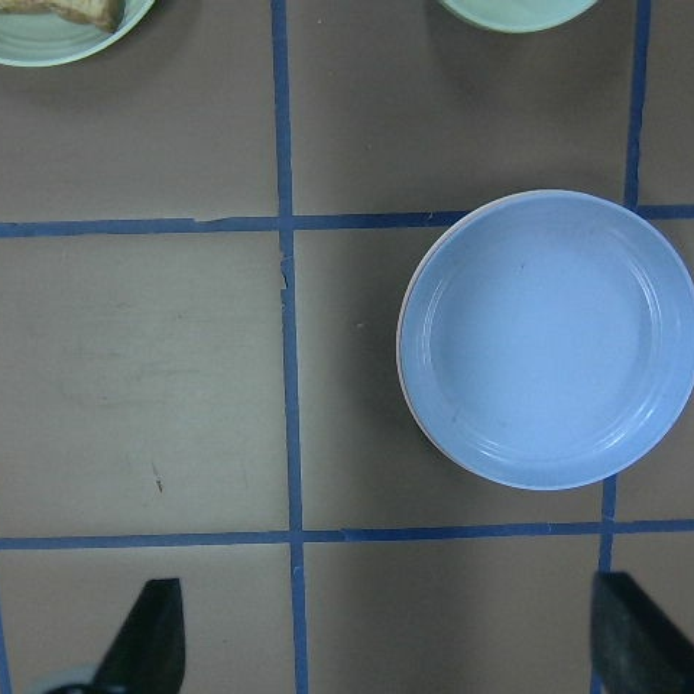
**What left-right and up-down translation of the end effector aligns it with the white plate seen at (x=550, y=328), leaving depth alone? Use centimeters.**
Right 14.4cm, up 3.5cm.

**Where along the depth axis is the white plate seen at (x=550, y=328), counting from the camera? Use centimeters.**
48.5cm.

